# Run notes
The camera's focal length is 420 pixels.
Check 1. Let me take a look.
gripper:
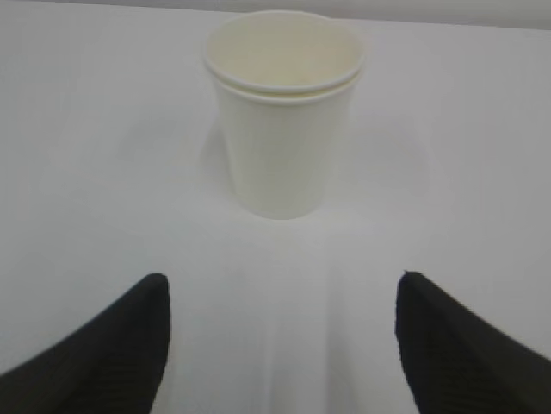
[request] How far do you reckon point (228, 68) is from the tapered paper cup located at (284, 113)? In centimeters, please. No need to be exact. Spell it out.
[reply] Four centimetres.
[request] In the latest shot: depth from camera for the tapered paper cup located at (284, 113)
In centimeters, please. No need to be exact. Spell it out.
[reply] Seventeen centimetres.
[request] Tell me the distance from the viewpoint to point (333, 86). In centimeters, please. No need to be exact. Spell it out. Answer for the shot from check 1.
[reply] Seventeen centimetres.
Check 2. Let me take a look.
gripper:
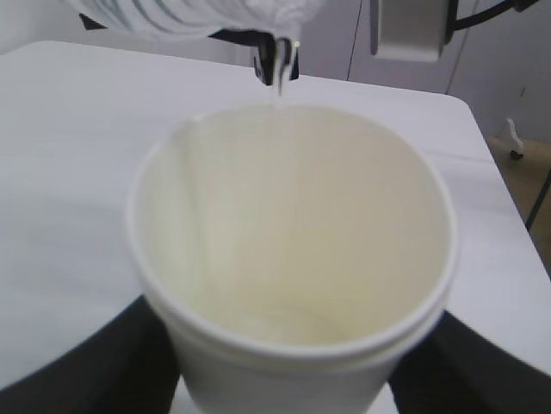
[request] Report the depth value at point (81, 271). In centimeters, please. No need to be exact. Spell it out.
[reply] Twenty-five centimetres.
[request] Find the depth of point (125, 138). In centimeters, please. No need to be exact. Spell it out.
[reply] Thirty-eight centimetres.
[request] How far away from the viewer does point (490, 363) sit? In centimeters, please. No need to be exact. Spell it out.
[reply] Seven centimetres.
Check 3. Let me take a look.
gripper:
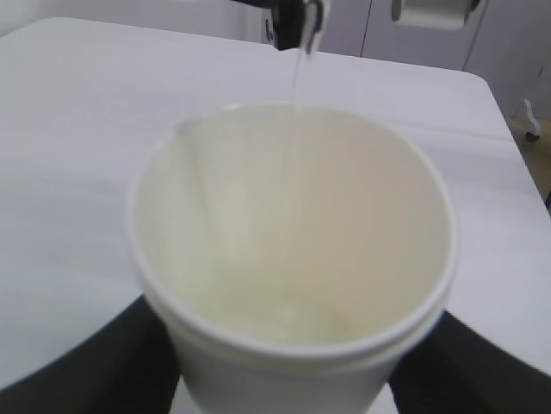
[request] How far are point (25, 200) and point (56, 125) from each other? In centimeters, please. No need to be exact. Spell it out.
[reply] Ten centimetres.
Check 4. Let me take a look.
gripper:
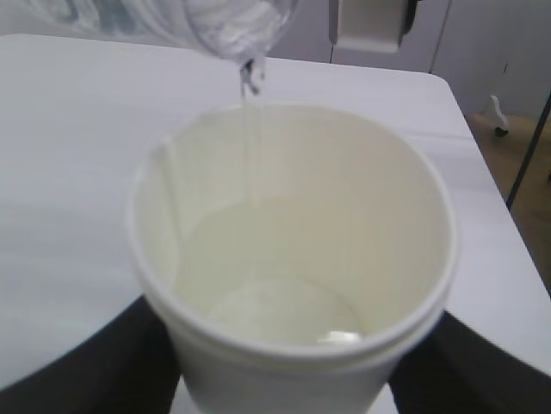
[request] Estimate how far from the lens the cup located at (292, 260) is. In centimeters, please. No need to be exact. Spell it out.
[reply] Fifteen centimetres.
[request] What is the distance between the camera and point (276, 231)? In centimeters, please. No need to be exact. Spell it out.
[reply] Fourteen centimetres.
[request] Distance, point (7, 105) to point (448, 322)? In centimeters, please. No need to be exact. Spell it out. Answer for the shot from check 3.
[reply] Forty centimetres.
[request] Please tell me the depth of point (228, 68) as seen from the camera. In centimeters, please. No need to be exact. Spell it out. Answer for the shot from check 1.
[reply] Twenty centimetres.
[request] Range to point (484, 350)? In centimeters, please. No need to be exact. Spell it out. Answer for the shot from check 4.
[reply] Eight centimetres.
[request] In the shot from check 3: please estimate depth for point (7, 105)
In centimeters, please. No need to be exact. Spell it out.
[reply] Thirty-seven centimetres.
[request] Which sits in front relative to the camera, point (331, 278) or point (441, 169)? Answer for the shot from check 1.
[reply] Point (331, 278).
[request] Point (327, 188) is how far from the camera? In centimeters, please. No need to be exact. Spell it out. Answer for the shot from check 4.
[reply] Thirteen centimetres.
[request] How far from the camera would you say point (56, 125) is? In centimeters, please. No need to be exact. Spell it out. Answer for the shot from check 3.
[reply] Thirty-five centimetres.
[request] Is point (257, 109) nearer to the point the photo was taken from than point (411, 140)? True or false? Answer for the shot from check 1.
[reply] True.
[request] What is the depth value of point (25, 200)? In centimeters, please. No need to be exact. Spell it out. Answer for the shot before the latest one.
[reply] Twenty-eight centimetres.
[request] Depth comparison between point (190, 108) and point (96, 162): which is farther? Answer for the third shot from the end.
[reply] Point (190, 108).
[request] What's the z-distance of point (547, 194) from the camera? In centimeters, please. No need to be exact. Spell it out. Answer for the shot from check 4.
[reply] One hundred forty-two centimetres.
